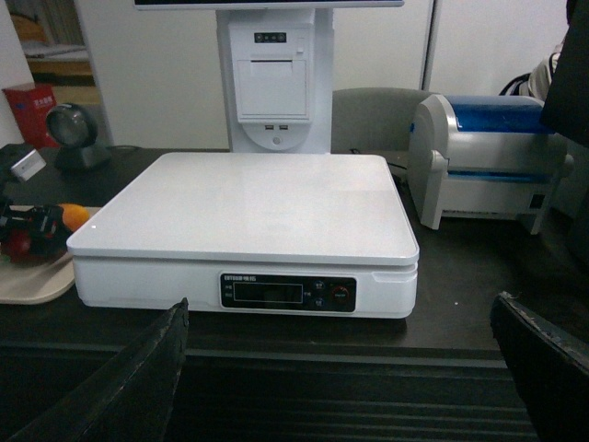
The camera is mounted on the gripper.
The surface at 361,417 has a depth from the camera of 42.5cm.
The vector from the surface at 306,256 to the surface at 306,321 has a length of 8.5cm.
Between the surface at 306,256 and the surface at 411,156, the greater distance from the camera belongs to the surface at 411,156.
Seen from the camera, the surface at 570,90 lies at a depth of 43.5cm.
In camera coordinates, the surface at 83,281 has a depth of 38.1cm.
From the lens, the surface at 290,357 is about 38.4cm away.
